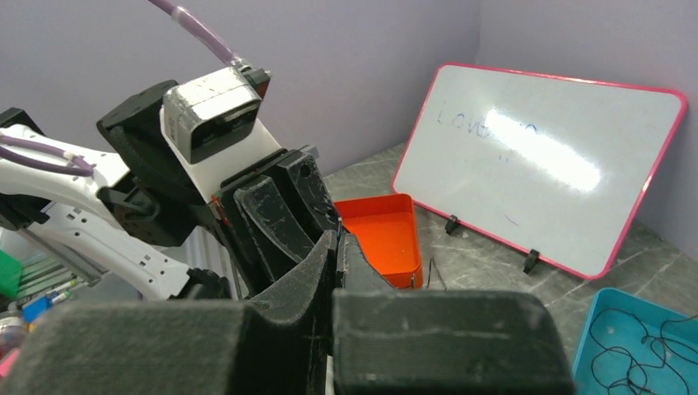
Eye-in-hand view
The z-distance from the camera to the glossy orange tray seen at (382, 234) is 28 inches.
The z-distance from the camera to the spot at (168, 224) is 12 inches.
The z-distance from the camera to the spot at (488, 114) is 27 inches.
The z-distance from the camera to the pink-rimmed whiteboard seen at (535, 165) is 24 inches.
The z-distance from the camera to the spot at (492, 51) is 33 inches.
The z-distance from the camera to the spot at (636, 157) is 21 inches.
